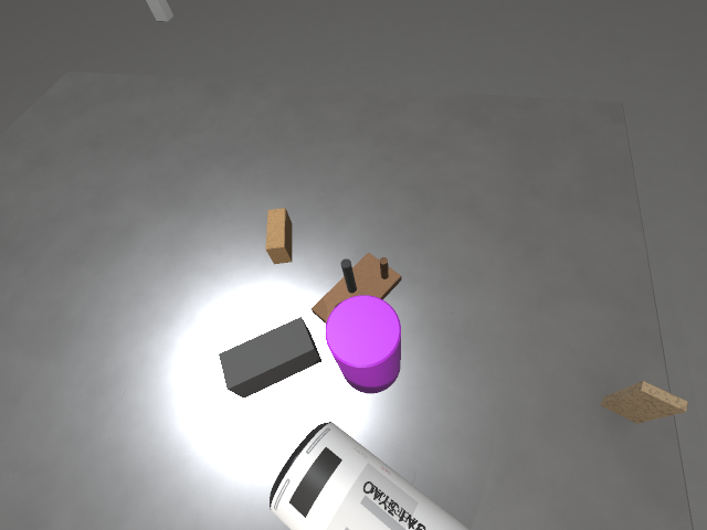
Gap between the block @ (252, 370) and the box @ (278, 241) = 3.2 in
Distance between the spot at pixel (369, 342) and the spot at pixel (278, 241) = 6.5 in
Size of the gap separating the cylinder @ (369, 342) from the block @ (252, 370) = 0.7 in
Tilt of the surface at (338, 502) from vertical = 90 deg
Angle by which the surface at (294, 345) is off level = 0 deg
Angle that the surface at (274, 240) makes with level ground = 0 deg
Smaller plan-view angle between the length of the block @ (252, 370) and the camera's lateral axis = 24 deg
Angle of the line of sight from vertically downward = 31 deg
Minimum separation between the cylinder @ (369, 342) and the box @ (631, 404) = 6.1 in
